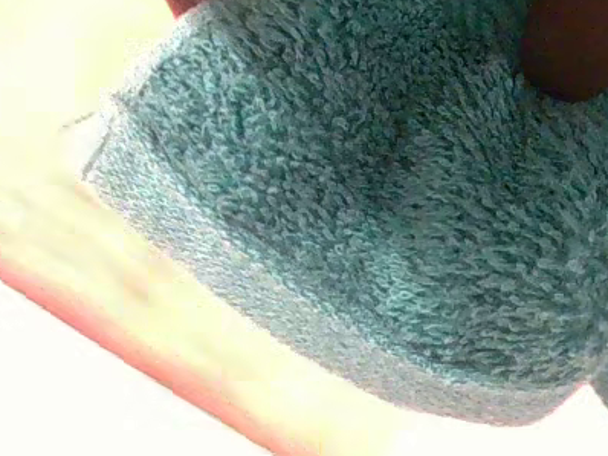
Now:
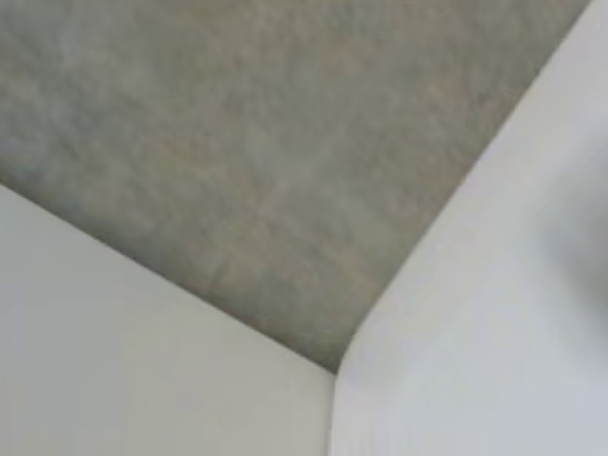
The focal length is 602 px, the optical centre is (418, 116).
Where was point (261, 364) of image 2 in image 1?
out of view
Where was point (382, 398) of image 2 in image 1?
out of view
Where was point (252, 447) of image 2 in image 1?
out of view
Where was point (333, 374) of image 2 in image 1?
out of view
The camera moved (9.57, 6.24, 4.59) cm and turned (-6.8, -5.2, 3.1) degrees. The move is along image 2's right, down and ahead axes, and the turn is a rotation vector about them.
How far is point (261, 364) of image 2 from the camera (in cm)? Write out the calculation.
In image 1: out of view, so can't triangulate
Estimated depth: about 50.5 cm
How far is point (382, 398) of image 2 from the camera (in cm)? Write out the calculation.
In image 1: out of view, so can't triangulate
Estimated depth: about 41.4 cm
